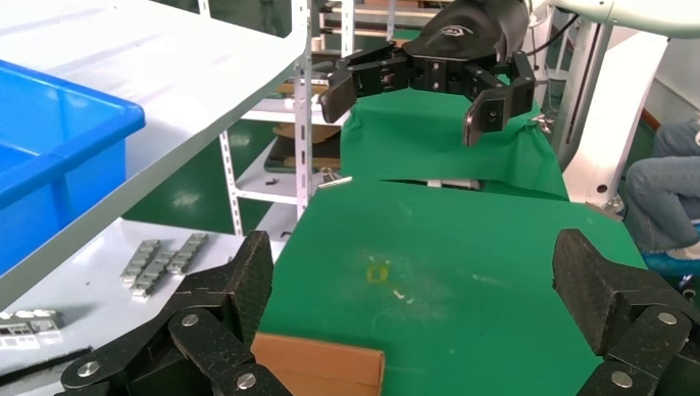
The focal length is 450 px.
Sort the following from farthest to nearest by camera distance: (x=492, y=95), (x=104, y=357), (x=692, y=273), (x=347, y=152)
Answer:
(x=692, y=273) → (x=347, y=152) → (x=492, y=95) → (x=104, y=357)

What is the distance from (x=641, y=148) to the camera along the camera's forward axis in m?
3.239

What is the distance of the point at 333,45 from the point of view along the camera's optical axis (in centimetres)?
257.9

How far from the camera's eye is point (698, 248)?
5.719ft

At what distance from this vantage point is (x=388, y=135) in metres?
1.447

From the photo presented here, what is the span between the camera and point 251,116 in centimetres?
163.6

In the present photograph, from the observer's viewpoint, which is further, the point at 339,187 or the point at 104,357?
the point at 339,187

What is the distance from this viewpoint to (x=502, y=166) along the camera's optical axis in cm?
143.4

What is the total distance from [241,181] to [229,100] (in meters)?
1.414

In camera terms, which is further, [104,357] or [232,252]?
[232,252]

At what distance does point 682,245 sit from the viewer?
5.597 feet

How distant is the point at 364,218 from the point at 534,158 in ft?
2.551

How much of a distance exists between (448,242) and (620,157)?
4.880 feet

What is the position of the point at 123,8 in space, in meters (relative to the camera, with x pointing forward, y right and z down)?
(0.755, -0.365, -0.307)

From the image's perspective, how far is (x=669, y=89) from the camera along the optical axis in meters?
3.501

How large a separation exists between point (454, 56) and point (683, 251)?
198.4 centimetres

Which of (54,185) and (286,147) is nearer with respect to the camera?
(54,185)

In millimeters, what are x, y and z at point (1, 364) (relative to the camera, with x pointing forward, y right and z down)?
(690, -522, 251)

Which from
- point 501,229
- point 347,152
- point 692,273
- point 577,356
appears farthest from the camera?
point 692,273

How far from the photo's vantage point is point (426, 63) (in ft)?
1.145

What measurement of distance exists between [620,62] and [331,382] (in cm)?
178.8

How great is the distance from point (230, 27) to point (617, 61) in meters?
1.614

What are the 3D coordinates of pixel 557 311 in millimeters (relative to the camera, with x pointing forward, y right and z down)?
(633, 309, 169)
